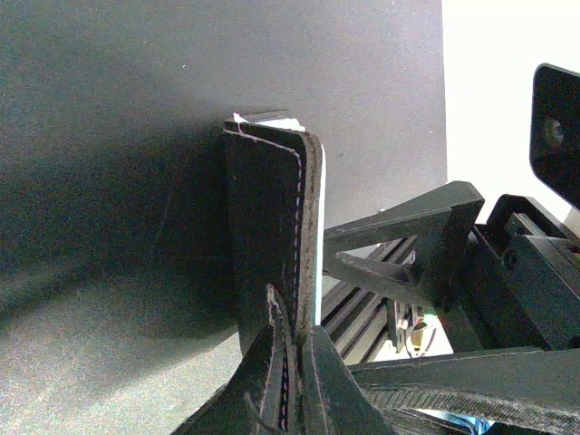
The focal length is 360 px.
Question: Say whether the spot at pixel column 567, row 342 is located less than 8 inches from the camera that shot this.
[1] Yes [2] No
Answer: 1

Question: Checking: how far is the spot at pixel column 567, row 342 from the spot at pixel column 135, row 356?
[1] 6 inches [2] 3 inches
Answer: 1

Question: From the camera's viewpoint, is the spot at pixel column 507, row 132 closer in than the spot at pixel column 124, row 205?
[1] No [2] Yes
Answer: 1

